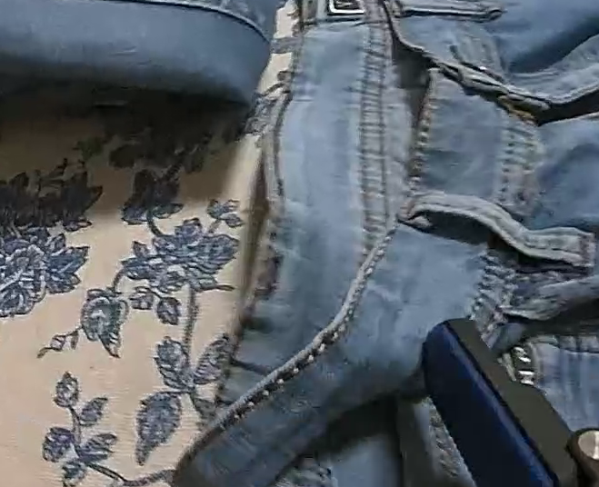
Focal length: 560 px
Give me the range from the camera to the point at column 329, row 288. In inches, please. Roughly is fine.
Close to 5 in.

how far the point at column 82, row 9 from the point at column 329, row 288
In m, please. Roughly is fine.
Around 0.11 m, point to point.

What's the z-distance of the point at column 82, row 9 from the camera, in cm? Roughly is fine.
Close to 14 cm.

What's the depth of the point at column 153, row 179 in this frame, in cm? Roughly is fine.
Approximately 18 cm.

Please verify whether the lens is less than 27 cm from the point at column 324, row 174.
yes

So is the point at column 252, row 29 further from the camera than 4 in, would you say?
yes

